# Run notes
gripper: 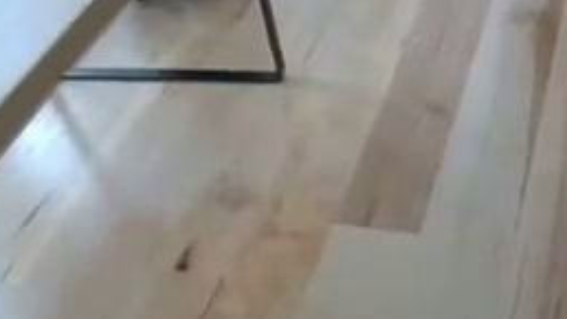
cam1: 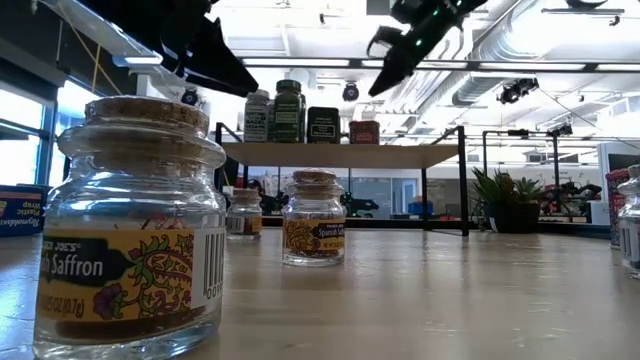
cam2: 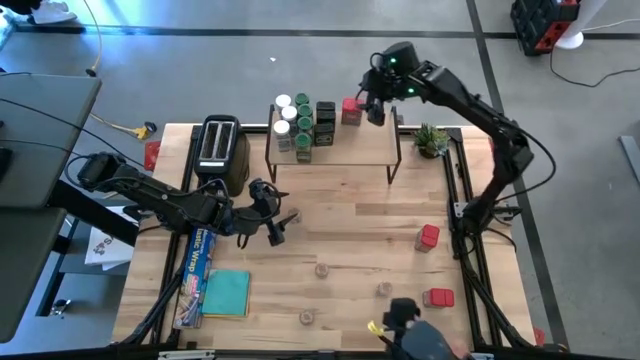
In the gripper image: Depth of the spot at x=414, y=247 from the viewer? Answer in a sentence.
Its depth is about 14.0 in.

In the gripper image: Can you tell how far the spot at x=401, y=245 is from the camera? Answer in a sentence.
That's 14.1 in.

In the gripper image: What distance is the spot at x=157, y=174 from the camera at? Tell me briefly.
Around 17.3 in.

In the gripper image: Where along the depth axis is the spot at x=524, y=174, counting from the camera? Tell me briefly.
Roughly 15.0 in from the viewpoint.

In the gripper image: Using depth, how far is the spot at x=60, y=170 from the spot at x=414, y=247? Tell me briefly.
approx 9.4 in

